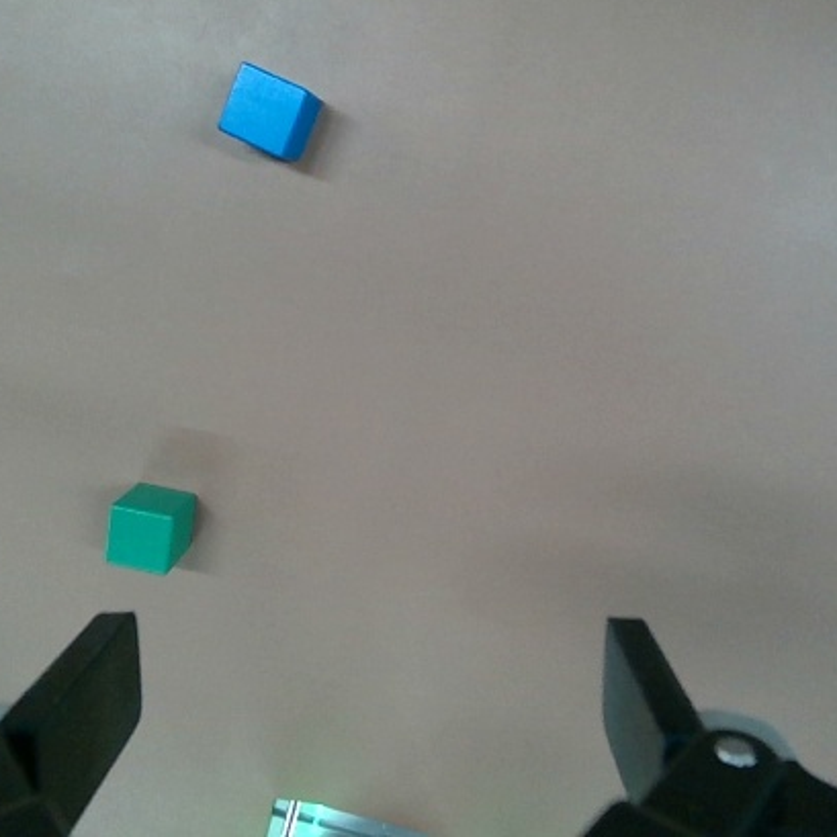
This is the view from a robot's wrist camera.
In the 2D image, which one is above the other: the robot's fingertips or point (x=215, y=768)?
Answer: In the 2D image, the robot's fingertips are above point (x=215, y=768).
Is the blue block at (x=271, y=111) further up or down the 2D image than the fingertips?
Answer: In the 2D image, the blue block at (x=271, y=111) appears further up.
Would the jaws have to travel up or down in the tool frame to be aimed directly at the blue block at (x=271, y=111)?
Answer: Go up.
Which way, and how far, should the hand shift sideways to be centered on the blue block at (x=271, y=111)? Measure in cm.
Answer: Probably 9.4 cm left.
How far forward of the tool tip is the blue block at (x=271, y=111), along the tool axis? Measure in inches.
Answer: Still 15.4 in.
